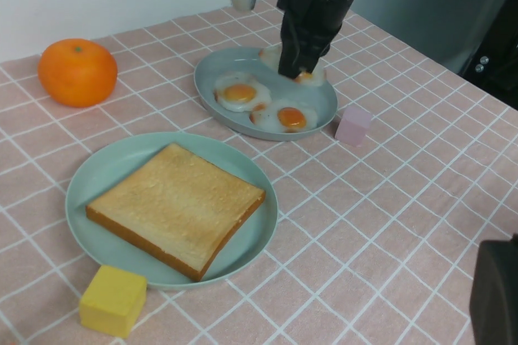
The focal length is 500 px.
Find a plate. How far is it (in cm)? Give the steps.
Location: (114, 162)
Edge pixels: (81, 166), (262, 250)
Span in pixels = √((262 - 81)² + (250 - 166)²) = 200 px
Real span ≈ 19.5 cm
Distance = focal length × real span / span in pixels = 500 × 19.5 / 200 = 48.8 cm
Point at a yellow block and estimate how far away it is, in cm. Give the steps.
Location: (111, 302)
Edge pixels: (85, 292), (141, 310)
Span in pixels = √((141 - 85)² + (310 - 292)²) = 59 px
Real span ≈ 4.5 cm
Distance = focal length × real span / span in pixels = 500 × 4.5 / 59 = 38.1 cm
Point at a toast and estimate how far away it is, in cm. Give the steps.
Location: (176, 209)
Edge pixels: (128, 176), (231, 236)
Span in pixels = √((231 - 128)² + (236 - 176)²) = 119 px
Real span ≈ 11.6 cm
Distance = focal length × real span / span in pixels = 500 × 11.6 / 119 = 48.7 cm
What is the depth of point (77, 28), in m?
0.633
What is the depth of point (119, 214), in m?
0.444
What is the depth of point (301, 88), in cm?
69.5
